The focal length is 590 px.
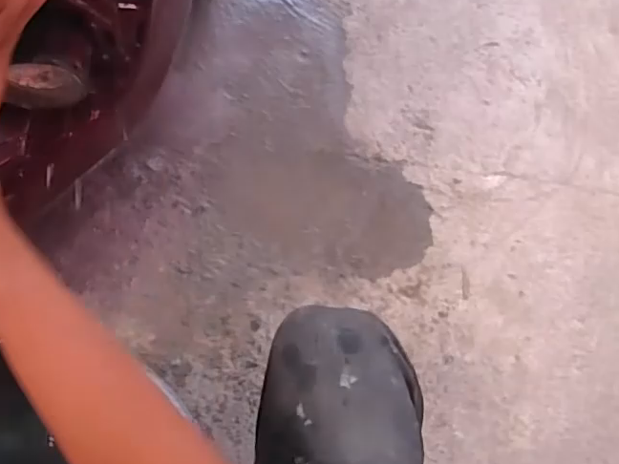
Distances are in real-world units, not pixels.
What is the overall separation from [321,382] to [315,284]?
1.129ft

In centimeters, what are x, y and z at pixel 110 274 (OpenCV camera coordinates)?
(-27.4, 5.6, 78.1)

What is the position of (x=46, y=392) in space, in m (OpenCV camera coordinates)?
(-0.156, 0.095, 0.319)

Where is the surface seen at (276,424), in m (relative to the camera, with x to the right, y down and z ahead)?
(-0.024, 0.159, 0.474)

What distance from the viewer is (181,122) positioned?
33.79 inches

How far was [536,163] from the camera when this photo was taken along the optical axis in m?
0.93

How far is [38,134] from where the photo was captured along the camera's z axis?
0.50 meters

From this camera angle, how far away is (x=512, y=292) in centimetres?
85.0

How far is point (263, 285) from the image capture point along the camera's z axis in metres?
0.80

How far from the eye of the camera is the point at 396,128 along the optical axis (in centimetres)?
89.8

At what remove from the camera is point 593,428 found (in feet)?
2.65

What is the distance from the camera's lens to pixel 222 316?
77.2 cm

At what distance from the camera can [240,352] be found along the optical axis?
0.75 m
